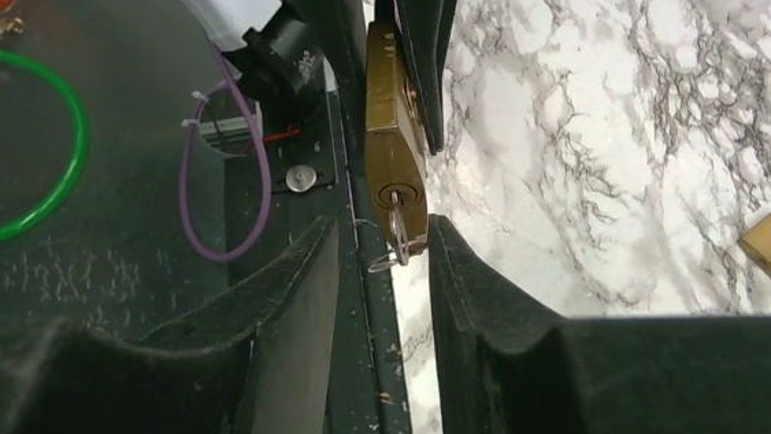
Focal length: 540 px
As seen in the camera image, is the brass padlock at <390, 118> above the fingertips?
yes
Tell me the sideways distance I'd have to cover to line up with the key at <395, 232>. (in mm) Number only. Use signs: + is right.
3
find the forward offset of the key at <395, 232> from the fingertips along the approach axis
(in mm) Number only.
9
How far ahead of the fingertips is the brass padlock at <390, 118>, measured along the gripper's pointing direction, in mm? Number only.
21
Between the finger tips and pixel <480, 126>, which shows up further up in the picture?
pixel <480, 126>
